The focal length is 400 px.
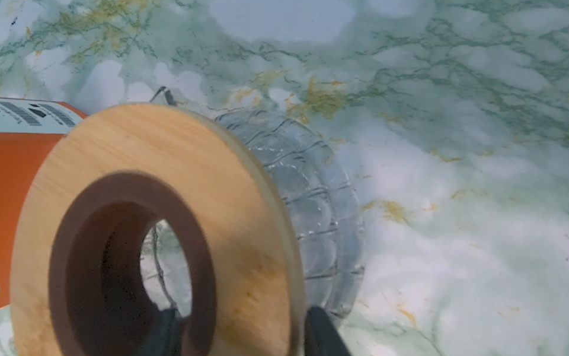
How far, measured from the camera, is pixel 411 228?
0.19 metres

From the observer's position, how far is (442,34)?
0.18 metres

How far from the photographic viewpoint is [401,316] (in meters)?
0.20

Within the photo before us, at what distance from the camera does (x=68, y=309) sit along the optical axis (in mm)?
122

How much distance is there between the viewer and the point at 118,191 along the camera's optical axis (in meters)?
0.12

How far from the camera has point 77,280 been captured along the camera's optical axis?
0.12 meters

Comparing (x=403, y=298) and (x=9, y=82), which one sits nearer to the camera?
(x=403, y=298)

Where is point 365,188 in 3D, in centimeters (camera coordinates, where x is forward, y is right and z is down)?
(19.9, 3.8, 0.3)

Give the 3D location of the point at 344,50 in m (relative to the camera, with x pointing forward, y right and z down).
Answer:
(0.199, 0.030, -0.061)

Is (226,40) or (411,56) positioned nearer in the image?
(411,56)

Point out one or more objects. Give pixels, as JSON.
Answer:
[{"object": "wooden ring", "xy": [157, 269]}]

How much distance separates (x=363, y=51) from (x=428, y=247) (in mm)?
89

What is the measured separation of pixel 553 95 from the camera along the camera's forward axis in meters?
0.17

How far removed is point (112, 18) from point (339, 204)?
0.624ft

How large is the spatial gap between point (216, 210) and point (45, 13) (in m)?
0.27

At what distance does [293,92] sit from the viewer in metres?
0.21

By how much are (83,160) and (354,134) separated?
12.7cm

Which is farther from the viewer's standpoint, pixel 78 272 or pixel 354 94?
pixel 354 94
